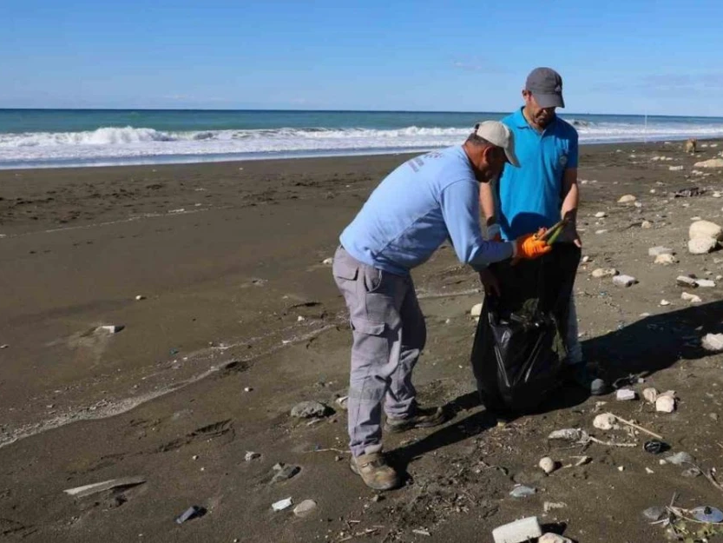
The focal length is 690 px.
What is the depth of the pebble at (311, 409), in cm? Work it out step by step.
Endpoints: (289, 413), (331, 408)
Physical size ≈ 25.1 cm
Apparent size = √((331 − 289)² + (413 − 408)²) = 42 px
Depth = focal length × physical size ÷ apparent size = 690 × 25.1 ÷ 42 = 412.4 cm
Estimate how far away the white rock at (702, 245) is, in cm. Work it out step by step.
Endpoints: (687, 245), (717, 243)
Physical size ≈ 30.9 cm
Apparent size = √((717 − 687)² + (245 − 243)²) = 30 px
Depth = focal length × physical size ÷ apparent size = 690 × 30.9 ÷ 30 = 710.7 cm
